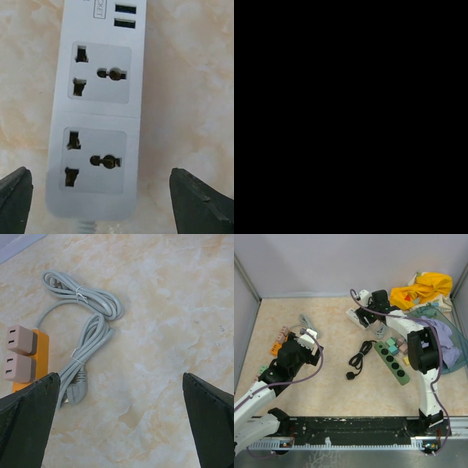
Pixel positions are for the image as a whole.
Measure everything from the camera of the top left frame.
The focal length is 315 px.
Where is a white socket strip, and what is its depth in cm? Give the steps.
Location: (98, 98)
Opposite edges: (55, 84), (141, 89)
Span in the image = sqrt((141 - 55)^2 + (89 - 84)^2) = 86 px
Real span ≈ 4.7 cm
Depth = focal length * real span / span in the image = 315 * 4.7 / 86 = 17.2 cm
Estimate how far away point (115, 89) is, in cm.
17.3
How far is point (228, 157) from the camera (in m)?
0.23
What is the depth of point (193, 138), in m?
0.23
